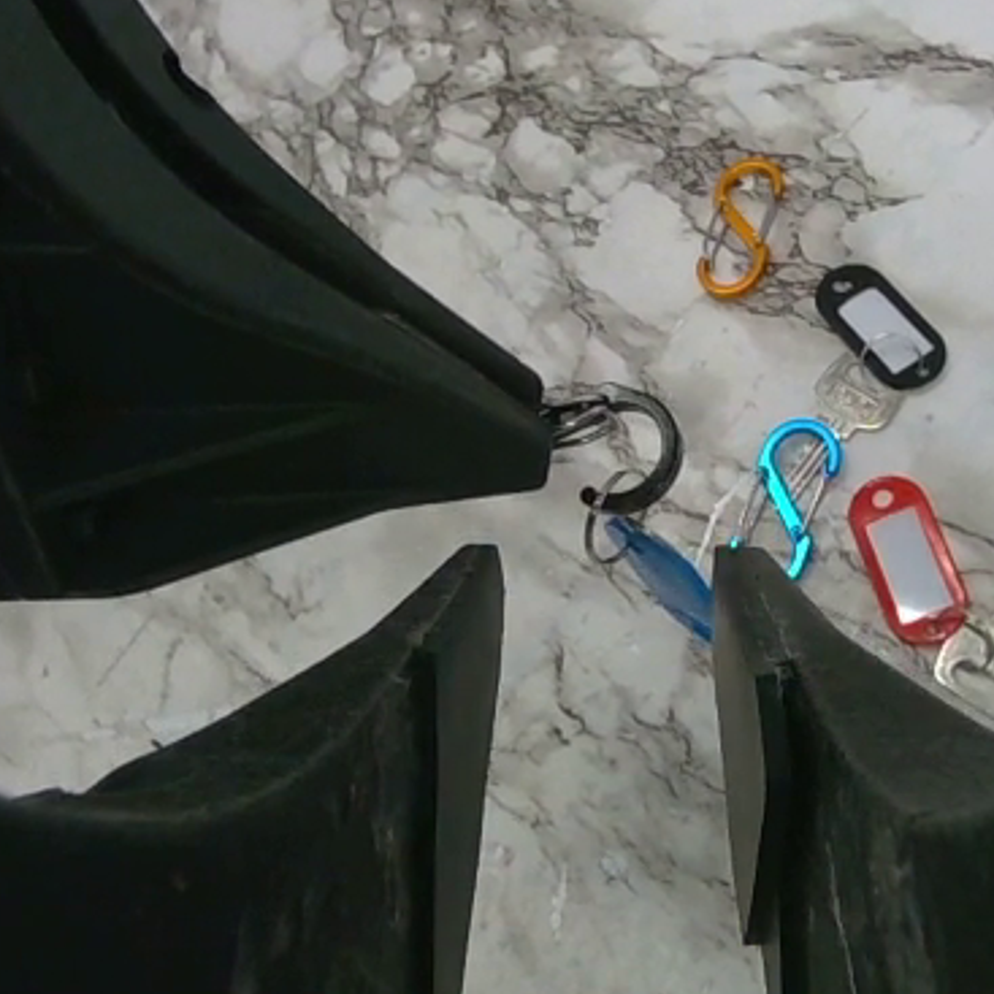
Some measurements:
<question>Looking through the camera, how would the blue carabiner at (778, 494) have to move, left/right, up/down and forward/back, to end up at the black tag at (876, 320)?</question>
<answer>Right 0.030 meters, up 0.050 meters, forward 0.014 meters</answer>
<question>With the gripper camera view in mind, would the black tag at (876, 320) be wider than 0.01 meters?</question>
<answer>Yes</answer>
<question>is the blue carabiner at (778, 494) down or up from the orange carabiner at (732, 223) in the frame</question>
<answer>Down</answer>
